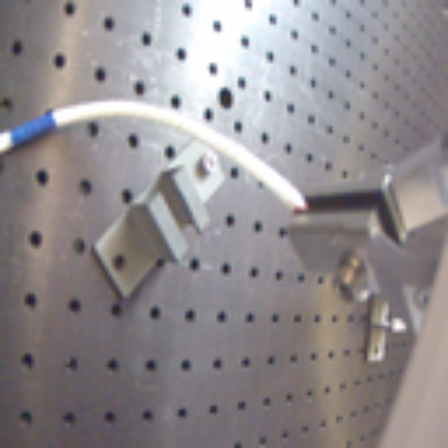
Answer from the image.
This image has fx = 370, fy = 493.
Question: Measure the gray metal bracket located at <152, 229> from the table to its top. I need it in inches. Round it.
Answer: It's 1 in tall.

